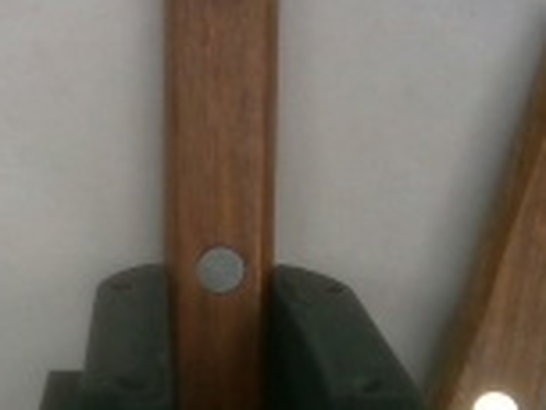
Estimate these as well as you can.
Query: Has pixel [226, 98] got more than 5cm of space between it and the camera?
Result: yes
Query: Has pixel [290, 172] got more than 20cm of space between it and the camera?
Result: no
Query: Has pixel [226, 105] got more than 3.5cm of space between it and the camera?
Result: yes
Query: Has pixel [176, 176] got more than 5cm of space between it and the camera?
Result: yes
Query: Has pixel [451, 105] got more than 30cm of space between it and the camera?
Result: no
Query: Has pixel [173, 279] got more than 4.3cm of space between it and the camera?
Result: yes
